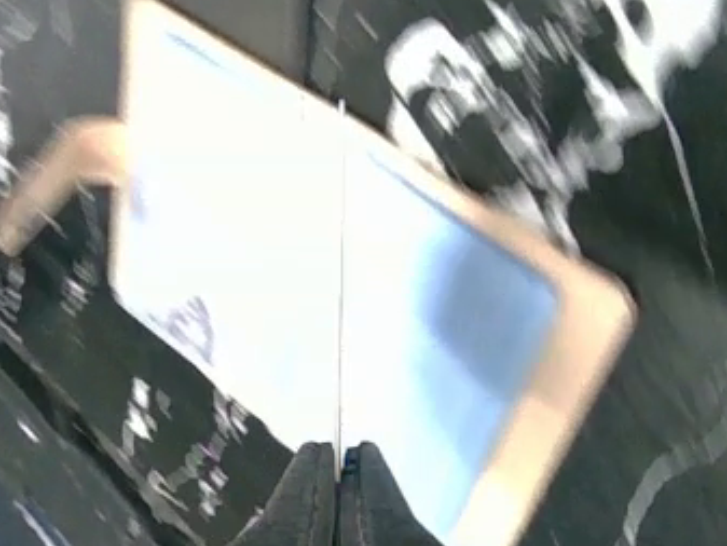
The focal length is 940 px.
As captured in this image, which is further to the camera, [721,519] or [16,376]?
[16,376]

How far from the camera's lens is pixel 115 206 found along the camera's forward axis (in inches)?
12.07

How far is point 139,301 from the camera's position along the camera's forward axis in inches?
11.82

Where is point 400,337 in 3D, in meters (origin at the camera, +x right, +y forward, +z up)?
(0.009, 0.235, -0.016)

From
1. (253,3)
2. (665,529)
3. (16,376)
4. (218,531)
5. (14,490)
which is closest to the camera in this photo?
(665,529)

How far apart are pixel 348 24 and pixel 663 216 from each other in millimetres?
86

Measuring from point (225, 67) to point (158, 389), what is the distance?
12.9 centimetres

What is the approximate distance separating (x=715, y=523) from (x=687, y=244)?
62 mm

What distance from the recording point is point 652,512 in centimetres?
20.6

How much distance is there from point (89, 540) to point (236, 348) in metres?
0.187

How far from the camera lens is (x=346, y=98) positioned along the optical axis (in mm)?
228

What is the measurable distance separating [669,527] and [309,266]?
109 mm

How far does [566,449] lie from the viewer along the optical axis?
0.710ft

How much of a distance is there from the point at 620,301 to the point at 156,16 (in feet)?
0.486

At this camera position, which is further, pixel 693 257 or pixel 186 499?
pixel 186 499

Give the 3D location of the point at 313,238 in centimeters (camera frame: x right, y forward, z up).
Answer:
(-1.3, 24.3, 0.9)

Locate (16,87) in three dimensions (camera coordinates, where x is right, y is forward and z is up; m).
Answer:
(-0.119, 0.323, 0.063)

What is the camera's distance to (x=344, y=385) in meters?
0.253

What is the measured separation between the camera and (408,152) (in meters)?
0.221

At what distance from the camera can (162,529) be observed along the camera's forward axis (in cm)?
36.1

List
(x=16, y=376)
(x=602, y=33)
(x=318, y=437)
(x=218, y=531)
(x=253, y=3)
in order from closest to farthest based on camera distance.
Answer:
1. (x=602, y=33)
2. (x=253, y=3)
3. (x=318, y=437)
4. (x=218, y=531)
5. (x=16, y=376)

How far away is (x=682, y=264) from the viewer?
0.606 feet

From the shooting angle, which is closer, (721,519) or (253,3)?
(721,519)
